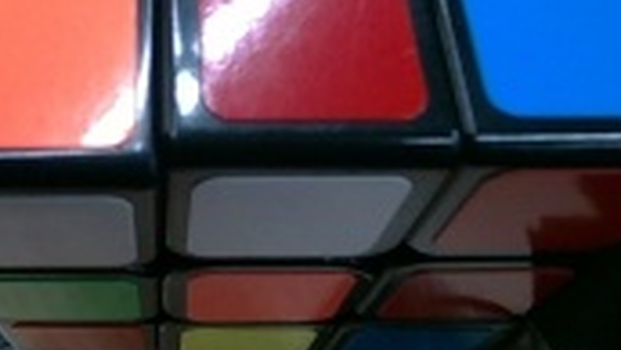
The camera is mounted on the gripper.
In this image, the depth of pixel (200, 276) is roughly 8.3 centimetres.
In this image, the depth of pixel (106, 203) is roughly 6.3 centimetres.
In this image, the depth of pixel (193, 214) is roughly 6.9 centimetres.
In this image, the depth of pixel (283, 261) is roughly 8.1 centimetres.
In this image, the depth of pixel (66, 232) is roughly 6.8 centimetres.
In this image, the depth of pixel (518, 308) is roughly 10.1 centimetres.
